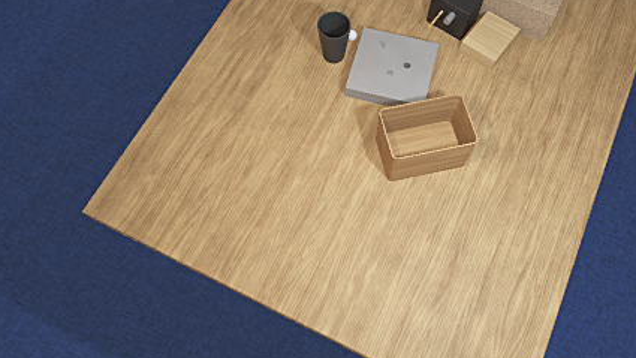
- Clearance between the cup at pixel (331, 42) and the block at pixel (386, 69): 2.2cm
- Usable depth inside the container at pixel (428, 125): 10.0cm
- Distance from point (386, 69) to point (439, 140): 17.8cm
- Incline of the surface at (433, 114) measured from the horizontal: 90°
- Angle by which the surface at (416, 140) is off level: 0°
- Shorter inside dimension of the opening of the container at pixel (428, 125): 10.0cm
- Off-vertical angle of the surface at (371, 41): 90°
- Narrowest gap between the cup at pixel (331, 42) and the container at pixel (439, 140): 17.7cm
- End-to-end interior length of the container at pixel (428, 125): 15.4cm
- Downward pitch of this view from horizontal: 67°
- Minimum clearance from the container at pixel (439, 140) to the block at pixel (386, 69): 2.5cm
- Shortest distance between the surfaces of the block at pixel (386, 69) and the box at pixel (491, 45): 4.7cm
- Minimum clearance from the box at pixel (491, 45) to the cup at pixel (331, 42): 23.6cm
